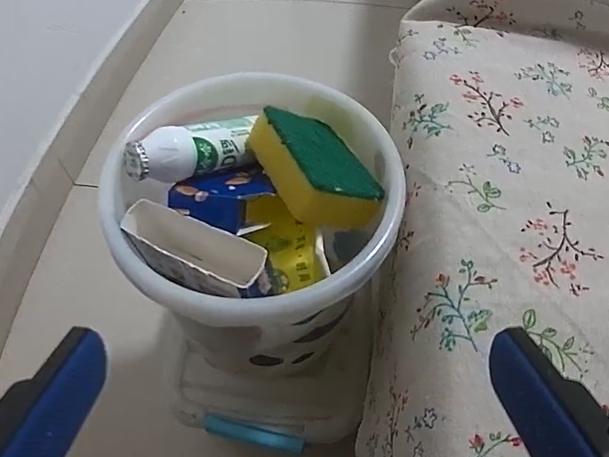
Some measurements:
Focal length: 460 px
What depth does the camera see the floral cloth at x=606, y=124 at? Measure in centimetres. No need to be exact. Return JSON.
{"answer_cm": 28}

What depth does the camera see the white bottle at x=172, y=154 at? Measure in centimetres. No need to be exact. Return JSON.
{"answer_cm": 27}

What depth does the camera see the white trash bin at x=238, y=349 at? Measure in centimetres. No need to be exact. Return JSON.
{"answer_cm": 30}

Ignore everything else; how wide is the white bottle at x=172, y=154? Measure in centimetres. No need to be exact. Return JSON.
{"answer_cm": 3}

